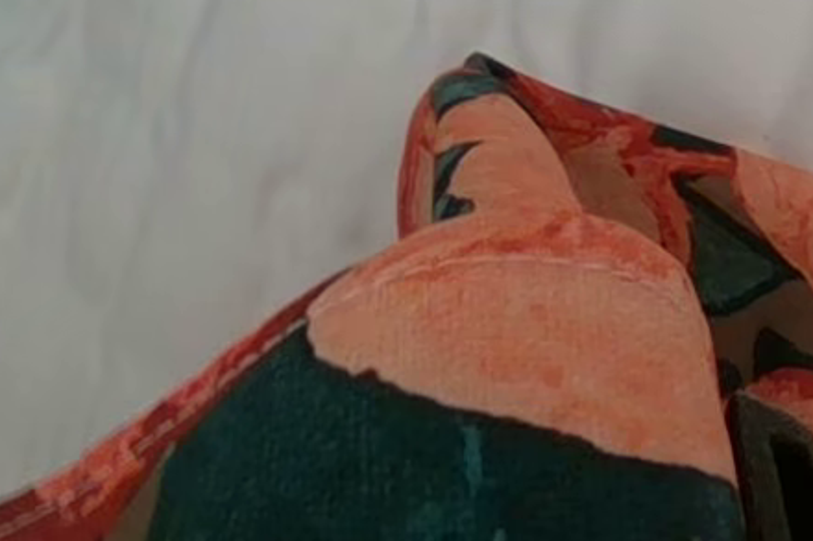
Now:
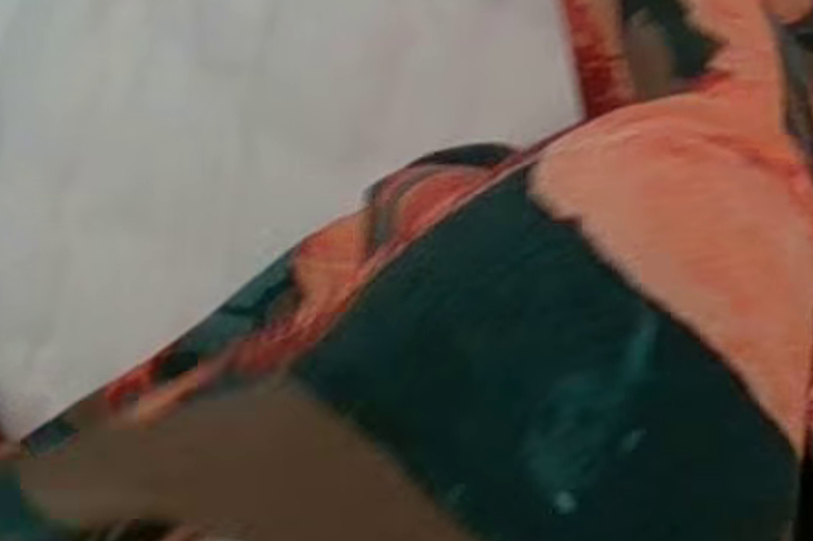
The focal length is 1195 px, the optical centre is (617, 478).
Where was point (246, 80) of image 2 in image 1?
[110, 300]
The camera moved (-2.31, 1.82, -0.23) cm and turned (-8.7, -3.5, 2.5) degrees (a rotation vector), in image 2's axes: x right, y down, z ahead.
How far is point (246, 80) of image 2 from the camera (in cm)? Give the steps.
In image 1: (110, 300)
Lens distortion: small
Without the rotation = (110, 300) rotated by (8.7, 3.5, -2.5) degrees = (168, 137)
Disparity in x = 168 - 246 = -78 px
Pixels from centre = 168 - 617 = -449 px
Depth = (focal length * move right - pixels from centre * move ahead) / disparity = (1195 * (-2.31) - (-449) * (-0.23)) / (-78) = (-2760.45 - 103.27) / (-78) = -2863.72 / (-78) = 36.7 cm
